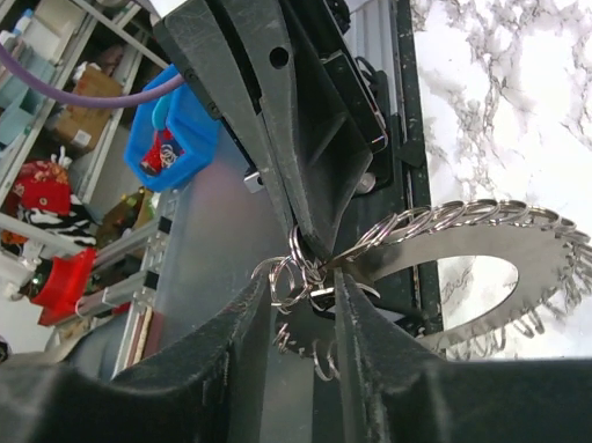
The spot at pixel [77, 278] is how far from the camera?
A: 7.98 meters
B: 2.02 meters
C: 4.02 meters
D: 1.02 meters
D
The spot at pixel [413, 356] is how far from the camera?
A: 0.08 meters
B: 0.05 meters
C: 0.03 meters
A
The spot at pixel [557, 38] is how far from the camera?
A: 0.22 meters
B: 0.95 meters
C: 0.11 meters
D: 0.46 meters
D
The spot at pixel [165, 118] is how far from the camera?
A: 0.18 meters
B: 0.86 meters
C: 1.87 meters
D: 0.40 meters
B
The spot at pixel [163, 100] is how far from the camera?
A: 0.86 meters
B: 0.31 meters
C: 0.52 meters
A
The spot at pixel [411, 389] is how far from the camera?
A: 0.03 meters
B: 0.04 meters
C: 0.02 meters
D: 0.01 meters
B
